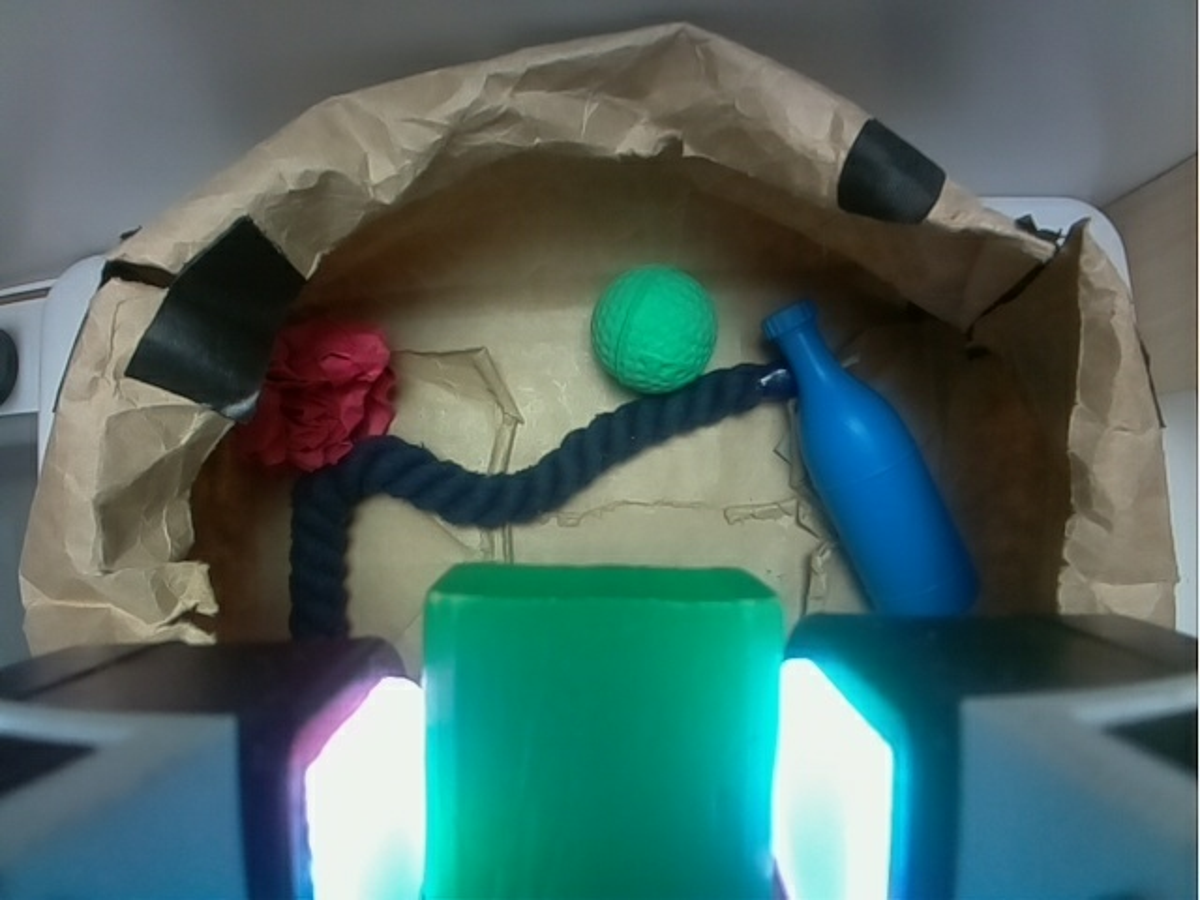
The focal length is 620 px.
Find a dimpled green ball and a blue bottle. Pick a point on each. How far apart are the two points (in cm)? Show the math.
Dimpled green ball: pixel (657, 317), depth ≈ 18.7 cm
Blue bottle: pixel (869, 473), depth ≈ 18.8 cm
Offset across the image ≈ 8.1 cm
Depth offset = 18.8 - 18.7 = 0.1 cm
Straight-line distance = √(offset across the image² + depth offset²) = √(8.1² + 0.1²) = 8.1 cm
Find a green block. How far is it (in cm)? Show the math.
Pixel: (602, 702)
Opposite edges: (427, 731), (774, 734)
Size in pixels = √((774 - 427)² + (734 - 731)²) = 347 px
Physical size ≈ 3.9 cm
Distance from the camera = focal length × physical size / size in pixels = 620 × 3.9 / 347 = 7.0 cm
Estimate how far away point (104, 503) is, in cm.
11.6
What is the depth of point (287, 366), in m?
0.18
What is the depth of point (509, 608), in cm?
6.8
